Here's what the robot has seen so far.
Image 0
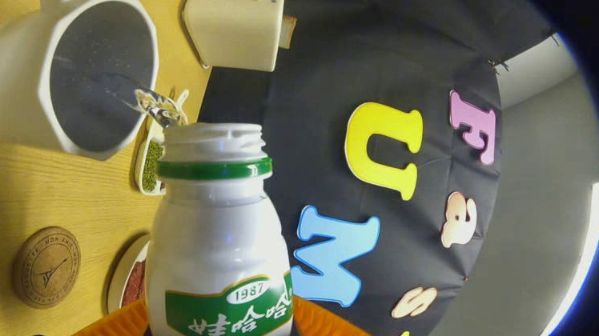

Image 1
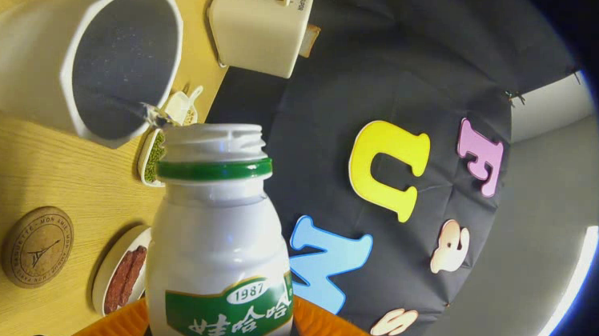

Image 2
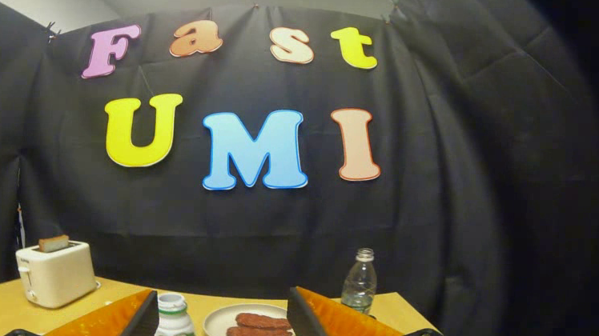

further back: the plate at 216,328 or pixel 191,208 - Pixel 191,208.
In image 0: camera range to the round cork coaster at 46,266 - 5 inches.
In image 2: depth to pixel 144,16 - 36 inches.
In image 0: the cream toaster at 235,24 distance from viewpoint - 15 inches.
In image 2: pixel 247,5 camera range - 39 inches.
